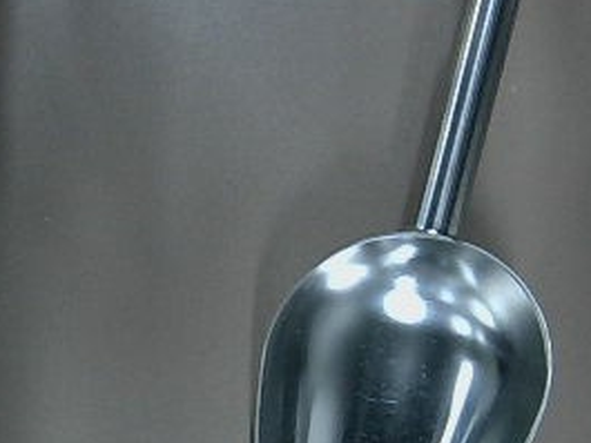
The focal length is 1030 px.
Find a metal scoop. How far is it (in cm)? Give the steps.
Position in the image: (407, 361)
Edges: (334, 255), (549, 347)
Apparent span = √((549 - 334)² + (347 - 255)²) = 234 px
Physical span ≈ 7.9 cm
Depth = focal length × physical span / apparent span = 1030 × 7.9 / 234 = 34.8 cm
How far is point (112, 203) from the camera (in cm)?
39.0
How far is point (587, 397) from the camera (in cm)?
39.0
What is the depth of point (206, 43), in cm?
39.2
